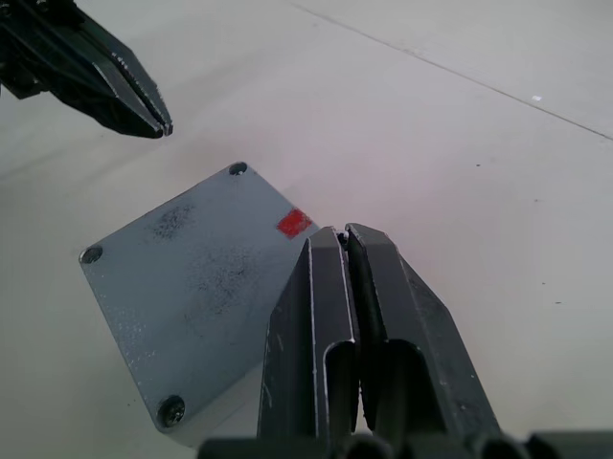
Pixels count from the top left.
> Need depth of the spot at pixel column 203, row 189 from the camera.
14.5 cm.
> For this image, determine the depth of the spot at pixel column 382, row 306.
Somewhere near 6.4 cm.
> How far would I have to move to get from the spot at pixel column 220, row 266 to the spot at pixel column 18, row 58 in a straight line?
My estimate is 11.8 cm.
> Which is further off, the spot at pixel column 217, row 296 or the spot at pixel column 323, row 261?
the spot at pixel column 217, row 296
